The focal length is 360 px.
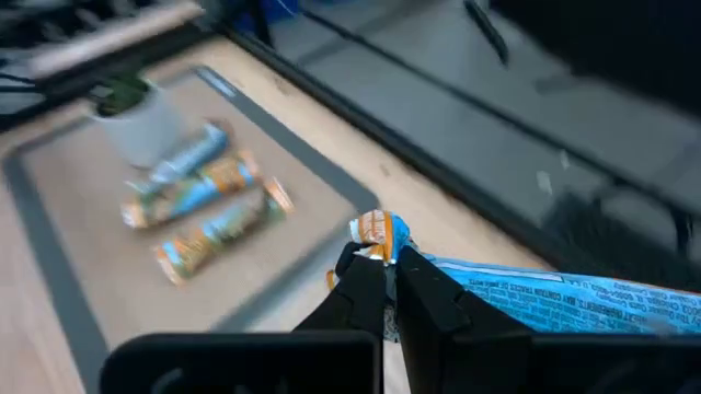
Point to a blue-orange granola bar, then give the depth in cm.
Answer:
[548, 298], 9.9 cm

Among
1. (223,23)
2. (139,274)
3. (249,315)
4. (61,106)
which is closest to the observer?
(249,315)

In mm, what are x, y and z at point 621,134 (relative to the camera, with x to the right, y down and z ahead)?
(1186, -292, 1555)

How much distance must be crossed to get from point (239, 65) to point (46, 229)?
330 millimetres

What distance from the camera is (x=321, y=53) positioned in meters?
2.121

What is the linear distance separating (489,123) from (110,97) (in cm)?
158.0

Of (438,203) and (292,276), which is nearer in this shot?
(292,276)

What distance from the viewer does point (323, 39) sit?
2.219 m

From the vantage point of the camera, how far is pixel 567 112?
5.476ft

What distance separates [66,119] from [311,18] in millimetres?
2224

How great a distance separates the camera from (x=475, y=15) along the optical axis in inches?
88.95

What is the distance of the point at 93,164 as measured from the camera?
0.430 metres

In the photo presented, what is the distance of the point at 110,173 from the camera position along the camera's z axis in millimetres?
419

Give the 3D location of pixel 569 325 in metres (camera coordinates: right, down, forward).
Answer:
(0.059, 0.034, 0.097)

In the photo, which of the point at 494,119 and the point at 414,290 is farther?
the point at 494,119

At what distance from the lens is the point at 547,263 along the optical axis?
0.316m

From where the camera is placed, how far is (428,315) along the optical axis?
67mm

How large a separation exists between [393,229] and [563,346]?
0.238ft
